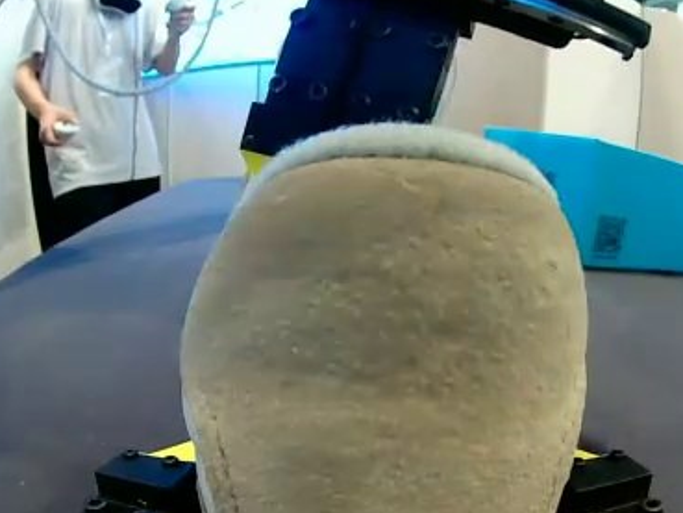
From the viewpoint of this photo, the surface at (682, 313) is 0.261m away.
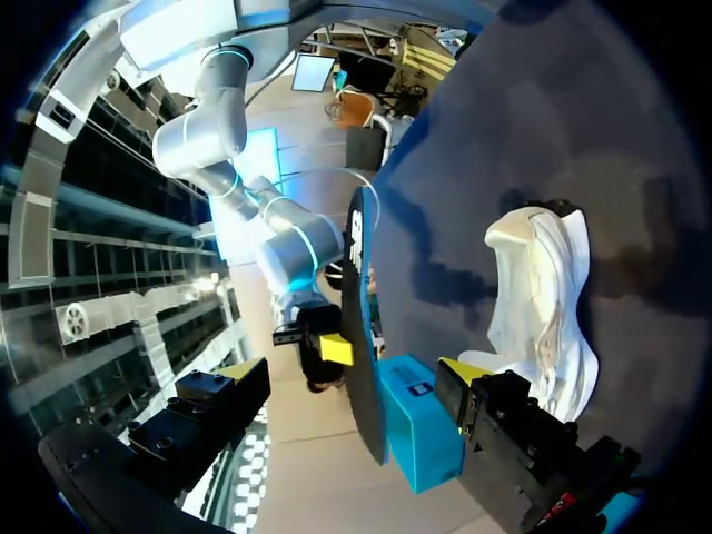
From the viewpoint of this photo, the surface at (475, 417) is 0.061m away.
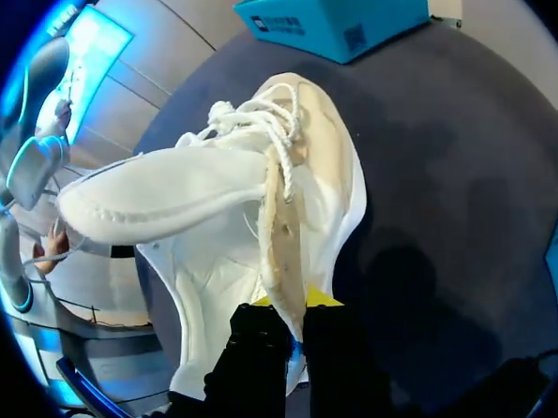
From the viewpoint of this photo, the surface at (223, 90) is 0.392m away.
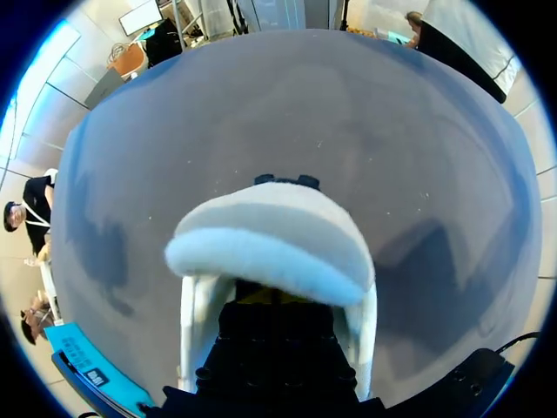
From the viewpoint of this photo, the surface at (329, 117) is 0.154m away.
